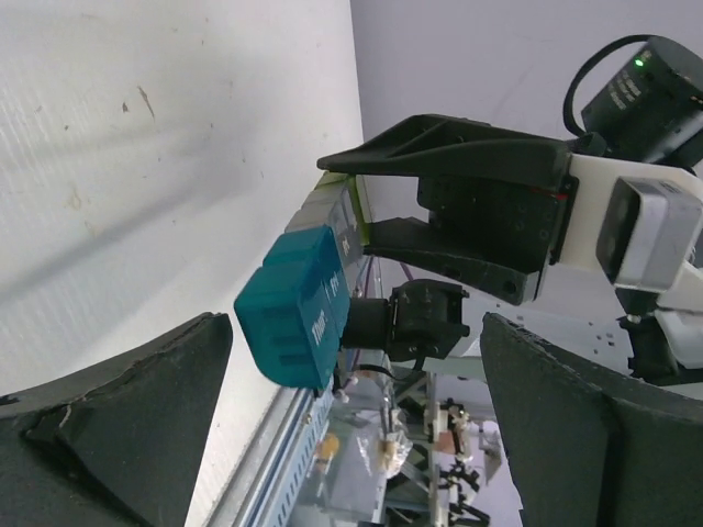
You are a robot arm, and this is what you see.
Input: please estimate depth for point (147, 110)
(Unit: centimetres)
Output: 21.1
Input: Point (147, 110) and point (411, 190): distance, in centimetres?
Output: 58.4
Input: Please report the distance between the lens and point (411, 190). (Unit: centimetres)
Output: 75.5
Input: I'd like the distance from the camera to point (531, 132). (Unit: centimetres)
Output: 67.3
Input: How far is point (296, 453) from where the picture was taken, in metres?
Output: 0.403
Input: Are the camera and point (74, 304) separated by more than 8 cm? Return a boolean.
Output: True
